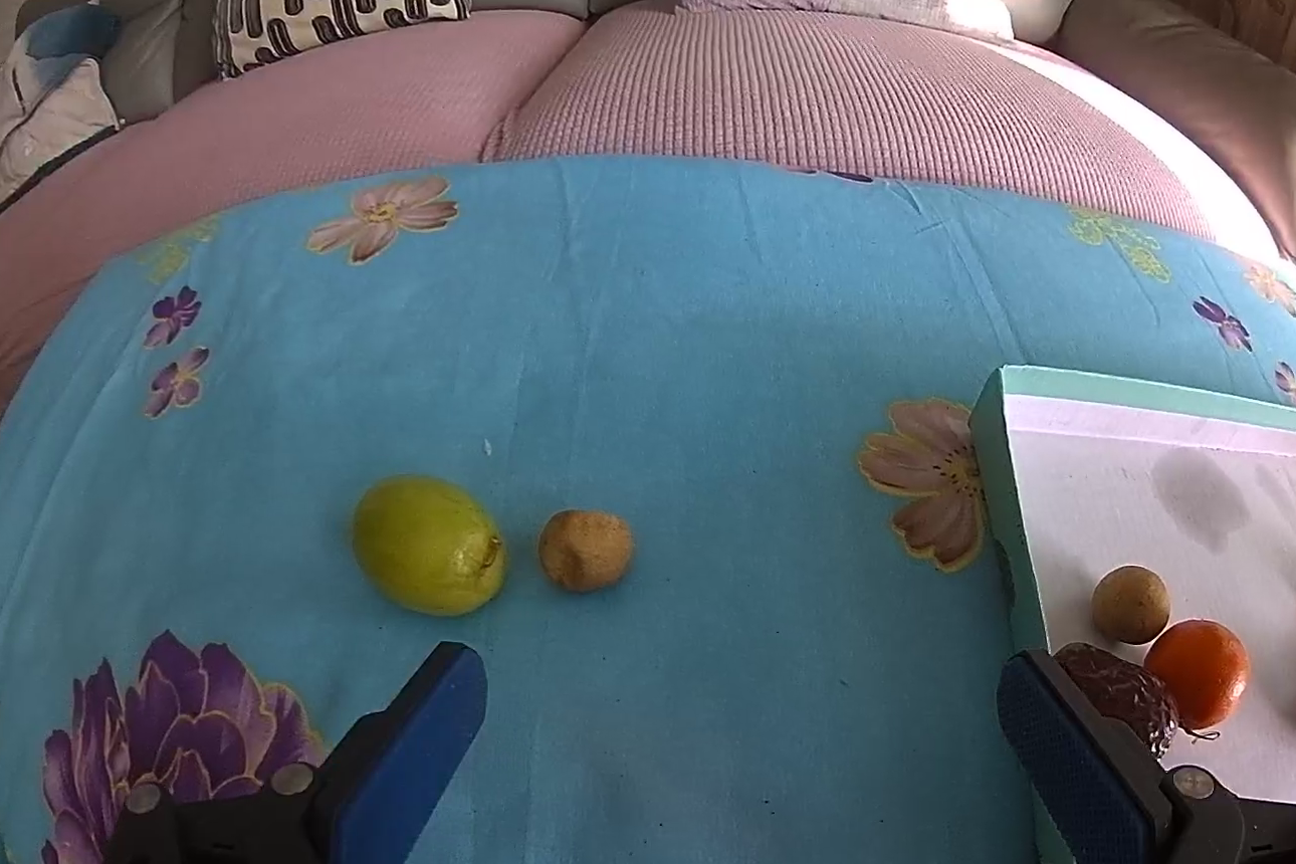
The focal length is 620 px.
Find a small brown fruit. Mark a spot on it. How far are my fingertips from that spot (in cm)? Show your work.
Where the fingertips would meet: at (736, 627), depth ≈ 13.1 cm
Small brown fruit: at (584, 550), depth ≈ 16.0 cm
Forward = object depth - fingertip depth = 16.0 - 13.1 = 2.9 cm
Right of the fingertips ≈ -4.1 cm
Down from the fingertips ≈ -1.3 cm
Total distance = √(forward² + right² + down²) = √(2.9² + (-4.1)² + (-1.3)²) = 5.2 cm
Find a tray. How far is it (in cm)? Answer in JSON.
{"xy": [1242, 500], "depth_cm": 20.3}
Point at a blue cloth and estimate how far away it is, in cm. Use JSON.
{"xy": [734, 817], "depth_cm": 13.6}
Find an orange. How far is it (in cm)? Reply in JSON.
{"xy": [1204, 663], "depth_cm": 13.1}
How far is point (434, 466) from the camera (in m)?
0.189
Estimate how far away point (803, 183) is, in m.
0.304
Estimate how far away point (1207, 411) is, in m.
0.205
